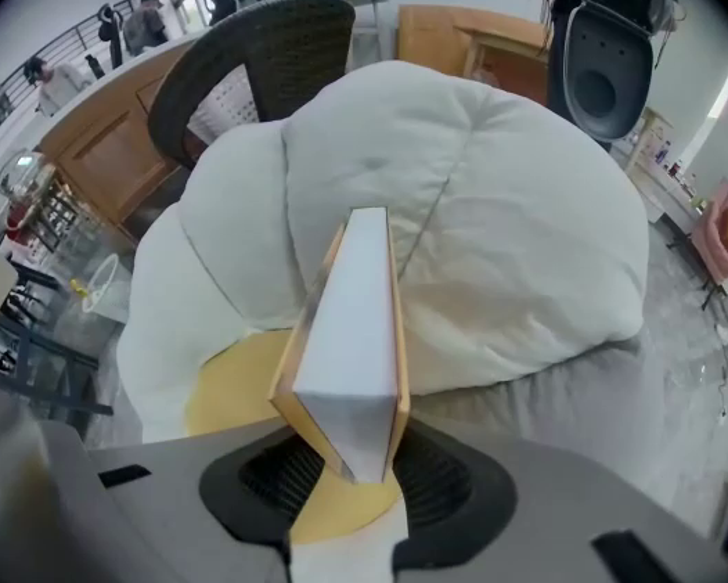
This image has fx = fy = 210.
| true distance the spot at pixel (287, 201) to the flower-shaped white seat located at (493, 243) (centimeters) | 26.2 |
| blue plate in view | No. |
